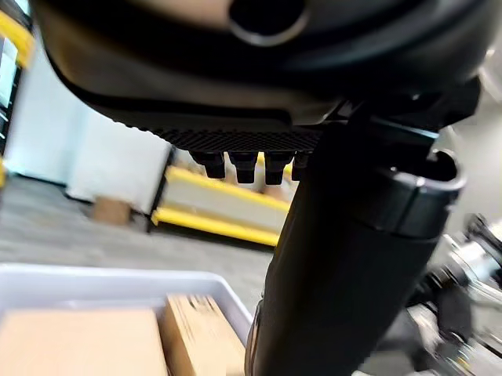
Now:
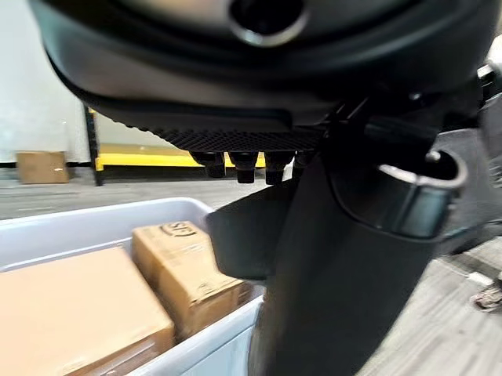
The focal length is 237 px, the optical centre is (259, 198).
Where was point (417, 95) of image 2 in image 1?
on the gripper
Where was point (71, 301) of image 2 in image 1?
[106, 351]
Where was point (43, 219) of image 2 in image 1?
[110, 273]
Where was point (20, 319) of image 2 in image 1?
[68, 354]
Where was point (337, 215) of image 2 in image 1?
on the gripper
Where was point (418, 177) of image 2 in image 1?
on the gripper
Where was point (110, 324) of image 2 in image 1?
out of view
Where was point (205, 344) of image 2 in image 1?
out of view
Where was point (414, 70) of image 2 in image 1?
on the gripper
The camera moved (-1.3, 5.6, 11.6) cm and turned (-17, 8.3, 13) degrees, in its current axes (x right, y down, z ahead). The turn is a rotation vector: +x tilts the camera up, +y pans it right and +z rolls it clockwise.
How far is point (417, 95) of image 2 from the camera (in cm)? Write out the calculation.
In image 1: it moves with the camera, so can't triangulate
Depth ≈ 5.0 cm
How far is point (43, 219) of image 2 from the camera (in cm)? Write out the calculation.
In image 1: (110, 273)
Lens distortion: small
With the camera's turn undone = (110, 273) rotated by (17, -8.3, -13) degrees = (85, 240)
Shift in x = 85 - 43 = 42 px
Pixels from centre = 85 - 259 = -174 px
Depth = (focal length * move right - pixels from centre * move ahead) / shift = (237 * (-1.3) - (-174) * 11.6) / 42 = (-308.1 - (-2018.4)) / 42 = 1710.3 / 42 = 40.7 cm
